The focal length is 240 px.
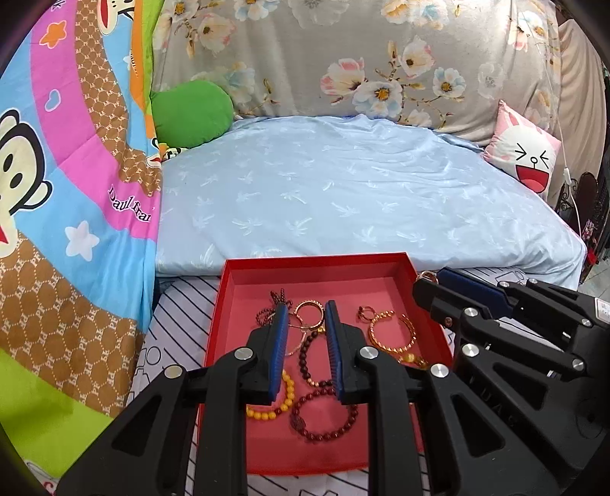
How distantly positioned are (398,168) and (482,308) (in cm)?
54.1

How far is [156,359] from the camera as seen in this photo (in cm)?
21.9

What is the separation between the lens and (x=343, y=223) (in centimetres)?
36.4

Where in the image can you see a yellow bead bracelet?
(284, 397)

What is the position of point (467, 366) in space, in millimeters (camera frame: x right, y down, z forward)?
(59, 43, 61)

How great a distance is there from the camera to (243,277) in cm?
30.2

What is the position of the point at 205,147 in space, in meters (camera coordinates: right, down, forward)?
(-0.327, -0.330, 0.670)

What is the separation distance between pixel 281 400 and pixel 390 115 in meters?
1.072

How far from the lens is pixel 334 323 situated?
97mm

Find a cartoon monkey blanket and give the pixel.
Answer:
(69, 191)

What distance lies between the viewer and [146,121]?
1.696 feet

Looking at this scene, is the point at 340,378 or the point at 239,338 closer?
the point at 340,378

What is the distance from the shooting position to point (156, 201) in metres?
0.373

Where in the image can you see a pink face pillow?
(528, 158)

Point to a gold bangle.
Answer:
(393,332)

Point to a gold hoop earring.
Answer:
(309,312)

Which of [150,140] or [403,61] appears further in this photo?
[403,61]

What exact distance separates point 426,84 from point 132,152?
3.518 feet

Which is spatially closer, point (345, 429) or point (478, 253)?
point (345, 429)

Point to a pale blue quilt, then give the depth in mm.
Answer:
(343, 198), 418 mm

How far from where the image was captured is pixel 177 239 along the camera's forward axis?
328 mm

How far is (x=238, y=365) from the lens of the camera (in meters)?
0.068

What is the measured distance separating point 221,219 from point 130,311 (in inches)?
8.02
